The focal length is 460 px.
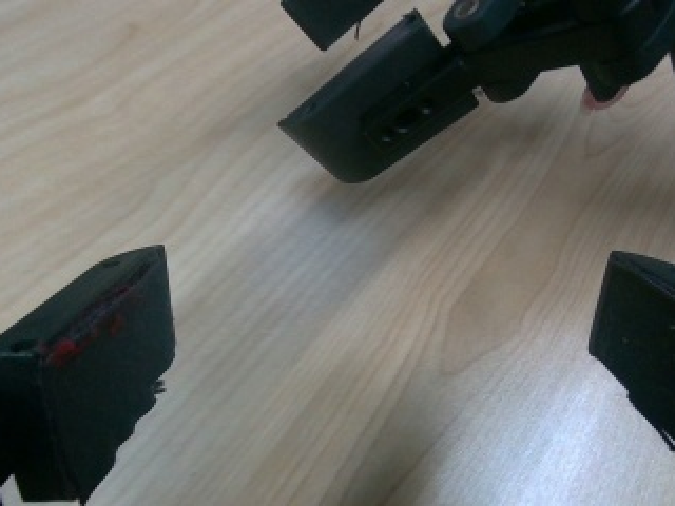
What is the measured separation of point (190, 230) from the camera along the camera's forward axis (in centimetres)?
17.4

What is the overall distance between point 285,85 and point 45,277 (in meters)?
0.133

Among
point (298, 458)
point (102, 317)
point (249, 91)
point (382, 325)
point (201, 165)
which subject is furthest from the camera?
point (249, 91)

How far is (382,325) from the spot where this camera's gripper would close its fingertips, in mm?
47

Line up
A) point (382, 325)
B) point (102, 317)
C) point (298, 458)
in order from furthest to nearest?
point (382, 325)
point (298, 458)
point (102, 317)

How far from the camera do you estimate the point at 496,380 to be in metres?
0.149

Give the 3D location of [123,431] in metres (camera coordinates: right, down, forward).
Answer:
(-0.033, 0.028, 0.071)

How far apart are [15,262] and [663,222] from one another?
9.90 inches

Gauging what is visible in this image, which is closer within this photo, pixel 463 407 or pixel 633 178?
pixel 463 407

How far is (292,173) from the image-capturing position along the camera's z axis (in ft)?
0.628

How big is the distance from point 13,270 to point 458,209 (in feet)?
0.548

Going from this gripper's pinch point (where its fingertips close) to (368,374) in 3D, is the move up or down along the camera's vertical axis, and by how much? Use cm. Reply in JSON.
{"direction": "down", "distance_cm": 3.2}

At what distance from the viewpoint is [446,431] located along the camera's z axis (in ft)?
0.457

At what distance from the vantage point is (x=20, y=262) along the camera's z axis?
162 mm

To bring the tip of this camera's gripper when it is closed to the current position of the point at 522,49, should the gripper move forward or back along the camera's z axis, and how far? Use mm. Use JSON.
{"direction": "back", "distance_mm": 30}

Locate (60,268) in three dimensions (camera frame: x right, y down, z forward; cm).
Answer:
(-9.8, 0.6, 16.2)

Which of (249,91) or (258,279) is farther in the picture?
(249,91)

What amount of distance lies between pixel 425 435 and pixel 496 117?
15.2 cm

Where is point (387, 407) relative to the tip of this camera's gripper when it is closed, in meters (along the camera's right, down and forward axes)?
(0.005, 0.041, 0.029)

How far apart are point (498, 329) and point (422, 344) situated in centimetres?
2.8

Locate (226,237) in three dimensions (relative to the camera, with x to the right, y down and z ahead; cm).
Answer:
(-4.2, -0.6, 17.3)

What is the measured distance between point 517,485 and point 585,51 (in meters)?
0.116

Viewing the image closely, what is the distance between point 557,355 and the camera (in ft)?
0.507

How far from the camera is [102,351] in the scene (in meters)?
0.066

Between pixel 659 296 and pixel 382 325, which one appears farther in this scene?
pixel 382 325

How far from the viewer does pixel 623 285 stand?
0.269 ft

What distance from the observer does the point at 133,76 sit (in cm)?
21.8
